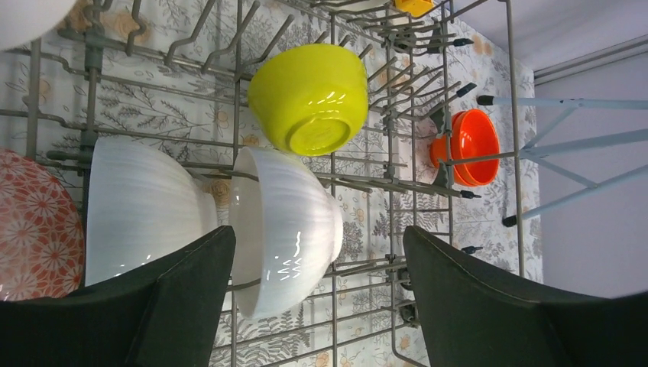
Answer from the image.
If you want to line up with the white bowl seen at <284, 212>, is it a left or a right move? Use a full sentence.
=> The side of the gripper that the white bowl seen at <284, 212> is on is the left.
From the camera, how far is the white bowl seen at <284, 212>? Report lengths in centimeters. Use a full sentence.
=> The white bowl seen at <284, 212> lies at roughly 18.4cm from the camera.
Which way to the yellow-green bowl seen at <306, 91> from the tool tip, left or right? Use a full sentence.
=> To center on the yellow-green bowl seen at <306, 91>, the arm must translate left.
